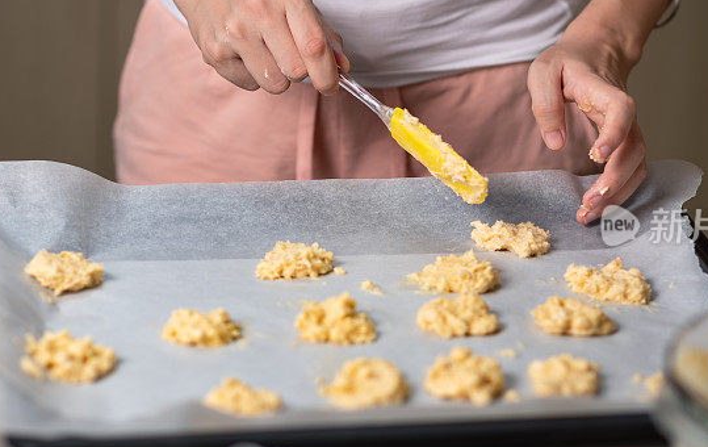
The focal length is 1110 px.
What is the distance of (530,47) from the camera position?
4.41 feet

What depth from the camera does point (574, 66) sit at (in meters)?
1.19

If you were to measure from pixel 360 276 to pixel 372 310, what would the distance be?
0.09 metres

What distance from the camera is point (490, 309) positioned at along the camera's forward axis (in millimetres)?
1036

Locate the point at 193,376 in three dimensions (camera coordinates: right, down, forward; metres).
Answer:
(-0.13, 0.12, 0.88)

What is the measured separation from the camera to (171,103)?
1.38 m

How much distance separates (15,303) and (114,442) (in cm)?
28

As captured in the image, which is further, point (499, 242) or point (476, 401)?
point (499, 242)

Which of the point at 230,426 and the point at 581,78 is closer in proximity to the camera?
the point at 230,426

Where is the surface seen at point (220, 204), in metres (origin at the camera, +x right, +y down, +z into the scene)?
(-0.14, -0.02, 1.19)

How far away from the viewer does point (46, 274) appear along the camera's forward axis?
40.7 inches

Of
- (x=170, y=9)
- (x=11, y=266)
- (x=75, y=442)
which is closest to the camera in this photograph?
(x=75, y=442)

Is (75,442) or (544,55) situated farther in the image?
(544,55)

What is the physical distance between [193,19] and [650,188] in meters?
0.54

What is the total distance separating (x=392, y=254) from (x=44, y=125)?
1726 mm

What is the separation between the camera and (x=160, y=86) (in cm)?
138

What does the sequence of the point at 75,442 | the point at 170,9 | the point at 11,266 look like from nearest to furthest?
the point at 75,442
the point at 11,266
the point at 170,9

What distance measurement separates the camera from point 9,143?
2.66 meters

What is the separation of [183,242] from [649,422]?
21.3 inches

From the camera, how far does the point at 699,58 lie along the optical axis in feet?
9.38

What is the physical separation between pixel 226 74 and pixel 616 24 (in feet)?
1.53

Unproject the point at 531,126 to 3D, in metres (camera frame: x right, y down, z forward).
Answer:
(0.22, -0.12, 1.37)

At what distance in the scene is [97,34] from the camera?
262cm
